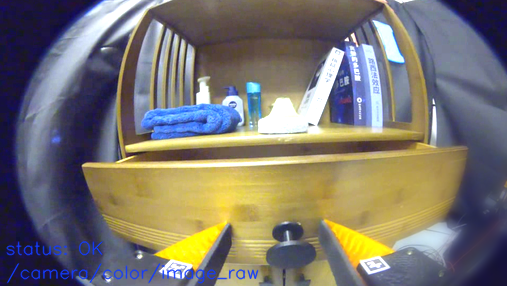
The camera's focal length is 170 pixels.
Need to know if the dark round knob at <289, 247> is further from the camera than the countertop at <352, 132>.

No.

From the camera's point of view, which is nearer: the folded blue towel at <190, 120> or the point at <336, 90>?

folded blue towel at <190, 120>

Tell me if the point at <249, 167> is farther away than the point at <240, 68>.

No.

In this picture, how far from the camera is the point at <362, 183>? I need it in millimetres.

125

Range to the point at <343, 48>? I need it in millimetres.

357

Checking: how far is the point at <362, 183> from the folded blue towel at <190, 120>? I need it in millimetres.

271

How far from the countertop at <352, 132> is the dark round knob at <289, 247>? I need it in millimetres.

209

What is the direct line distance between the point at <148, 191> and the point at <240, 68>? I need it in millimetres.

536

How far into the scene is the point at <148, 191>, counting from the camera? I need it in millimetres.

146

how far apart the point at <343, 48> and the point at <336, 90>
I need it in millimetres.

155

